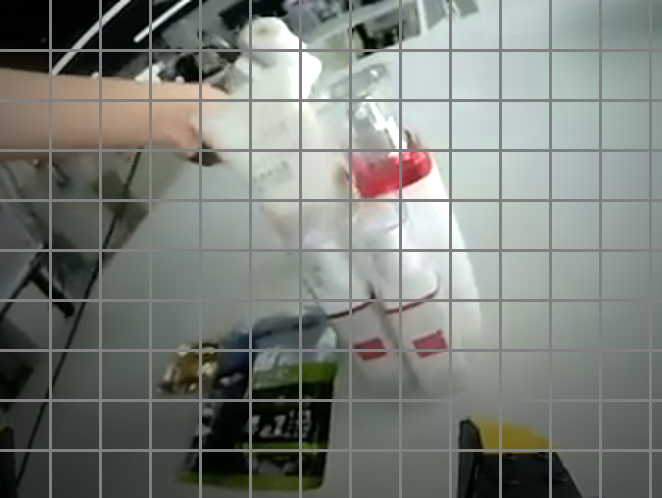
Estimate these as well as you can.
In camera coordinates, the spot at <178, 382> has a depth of 0.330 m.
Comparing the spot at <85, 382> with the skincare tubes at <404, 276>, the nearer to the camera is the skincare tubes at <404, 276>.
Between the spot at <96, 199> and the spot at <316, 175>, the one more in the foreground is the spot at <316, 175>.
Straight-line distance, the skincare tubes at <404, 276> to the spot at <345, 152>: 0.064 m.
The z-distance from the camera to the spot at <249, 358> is 0.311 m.
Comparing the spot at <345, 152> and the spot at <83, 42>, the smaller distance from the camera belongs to the spot at <345, 152>.
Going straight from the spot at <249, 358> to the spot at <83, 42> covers 4.971 m.
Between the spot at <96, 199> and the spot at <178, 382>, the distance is 3.566 m.
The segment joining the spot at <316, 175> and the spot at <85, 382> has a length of 0.418 m.
